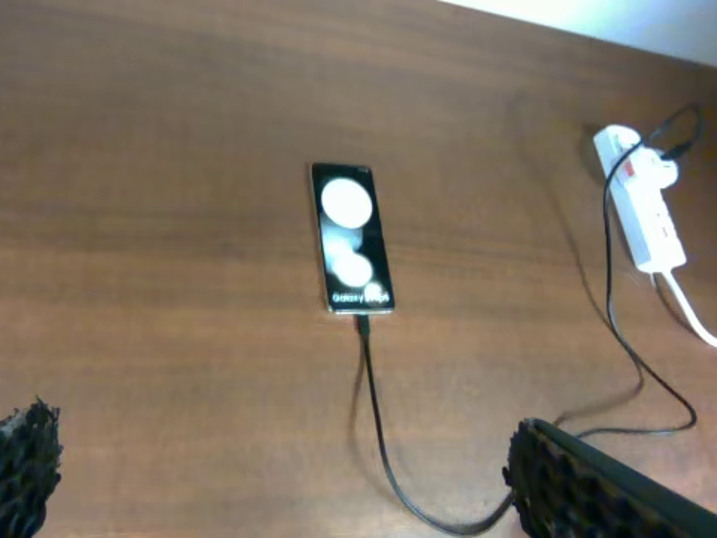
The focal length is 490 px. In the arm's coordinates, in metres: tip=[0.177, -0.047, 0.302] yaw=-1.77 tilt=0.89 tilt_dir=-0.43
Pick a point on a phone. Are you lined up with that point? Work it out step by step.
Phone: at (357, 278)
Spot straight below the gripper: (178, 465)
Error right in the picture ≈ 0.155 m
Error up in the picture ≈ 0.173 m
Picture right, in the arm's axes = (cos(yaw), sin(yaw)) = (cos(-1.77), sin(-1.77)) = (-0.198, -0.980)
Picture up, in the arm's axes = (-sin(yaw), cos(yaw)) = (0.980, -0.198)
Move = error right × picture right + error up × picture up = 0.155 × (-0.198, -0.980) + 0.173 × (0.980, -0.198) = (0.139, -0.186) m
Target = tip + move = (0.177, -0.047) + (0.139, -0.186) = (0.316, -0.233) m
Distance to move = √(0.139² + (-0.186)²) = 0.232 m
Lined up (within 0.02 m)? 0.232 ≥ 0.02, so no
